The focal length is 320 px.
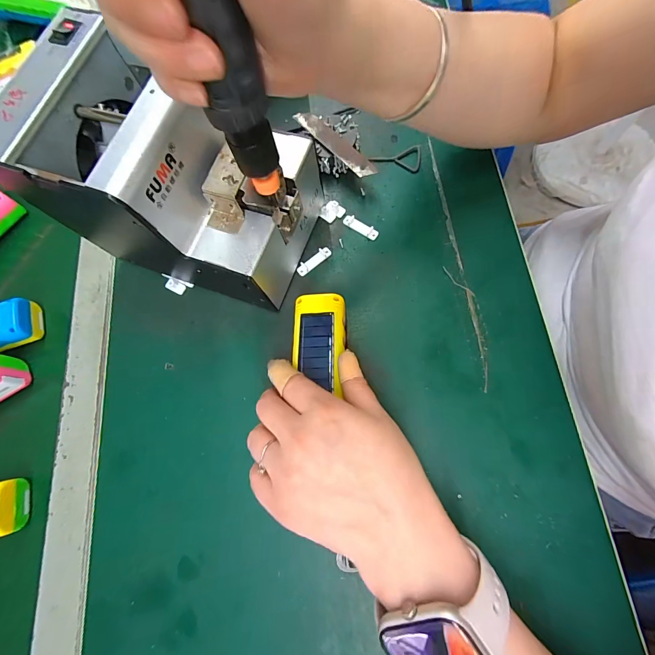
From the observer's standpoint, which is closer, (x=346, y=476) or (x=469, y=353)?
(x=346, y=476)

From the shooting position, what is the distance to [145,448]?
0.275 metres

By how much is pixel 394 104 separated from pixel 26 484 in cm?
42.1

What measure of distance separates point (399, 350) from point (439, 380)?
0.041 metres

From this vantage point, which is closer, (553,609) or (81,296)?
(553,609)

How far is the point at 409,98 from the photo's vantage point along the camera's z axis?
0.672 ft

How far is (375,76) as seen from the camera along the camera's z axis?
182 millimetres

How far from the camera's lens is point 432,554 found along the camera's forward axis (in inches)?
6.15

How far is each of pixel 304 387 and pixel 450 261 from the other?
18.3 centimetres

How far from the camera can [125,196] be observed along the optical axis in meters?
0.176

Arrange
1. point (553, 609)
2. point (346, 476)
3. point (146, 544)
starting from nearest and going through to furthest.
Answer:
point (346, 476), point (553, 609), point (146, 544)

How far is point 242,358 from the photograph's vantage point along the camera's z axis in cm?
29.3

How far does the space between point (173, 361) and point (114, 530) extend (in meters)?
0.141

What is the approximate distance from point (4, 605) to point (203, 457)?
2.171 feet

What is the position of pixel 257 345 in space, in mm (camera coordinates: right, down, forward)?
(-64, 16, 295)

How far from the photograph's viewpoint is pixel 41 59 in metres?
0.202

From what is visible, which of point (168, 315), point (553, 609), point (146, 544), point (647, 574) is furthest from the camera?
point (647, 574)

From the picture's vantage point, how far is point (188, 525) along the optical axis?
0.850 feet

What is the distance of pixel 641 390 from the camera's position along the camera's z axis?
0.170 meters

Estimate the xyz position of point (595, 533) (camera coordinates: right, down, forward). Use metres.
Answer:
(0.190, 0.147, 0.228)

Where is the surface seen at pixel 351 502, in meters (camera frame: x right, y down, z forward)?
(0.013, 0.093, 0.171)

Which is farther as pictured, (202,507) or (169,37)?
(202,507)

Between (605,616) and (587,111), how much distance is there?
1.160 feet
